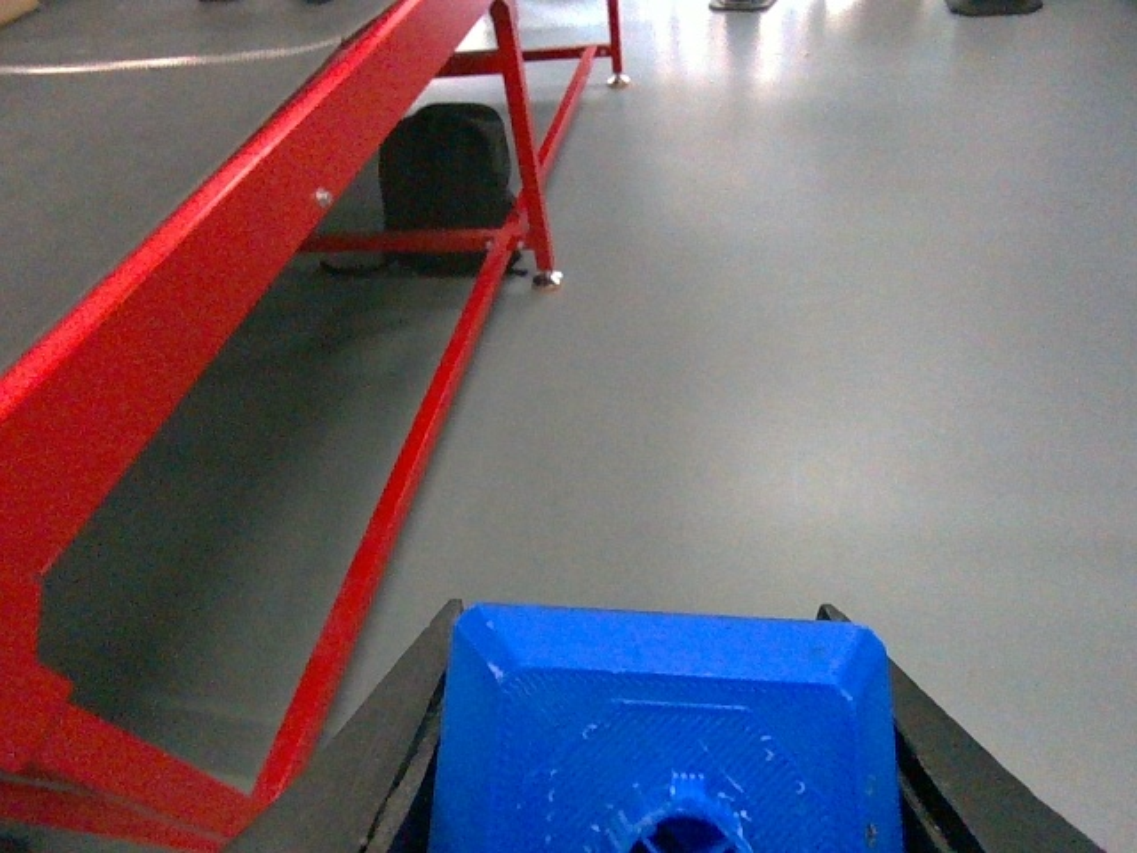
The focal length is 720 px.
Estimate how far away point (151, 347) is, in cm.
55.6
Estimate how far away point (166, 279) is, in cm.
56.7
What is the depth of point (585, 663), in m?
0.07
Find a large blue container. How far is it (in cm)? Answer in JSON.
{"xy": [606, 733], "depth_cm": 6.5}
